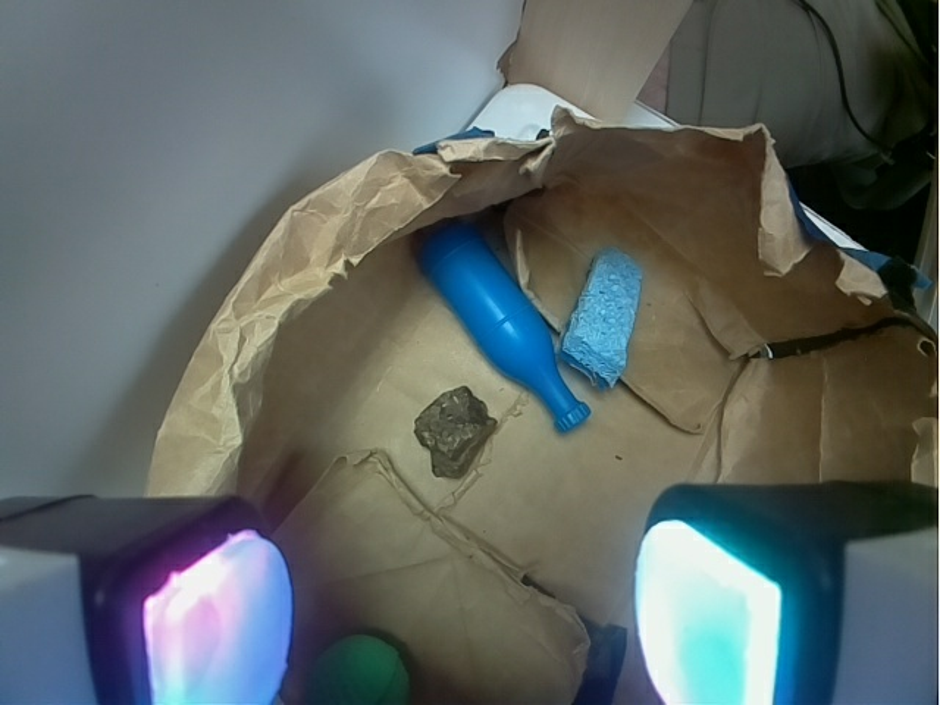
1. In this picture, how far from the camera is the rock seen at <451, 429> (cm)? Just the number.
20.8
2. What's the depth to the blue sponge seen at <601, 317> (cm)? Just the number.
22.4
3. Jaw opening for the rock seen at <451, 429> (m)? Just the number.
0.034
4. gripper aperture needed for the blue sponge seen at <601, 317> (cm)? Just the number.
2.9
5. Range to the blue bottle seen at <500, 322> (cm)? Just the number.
22.1
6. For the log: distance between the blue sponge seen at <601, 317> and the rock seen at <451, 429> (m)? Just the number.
0.087
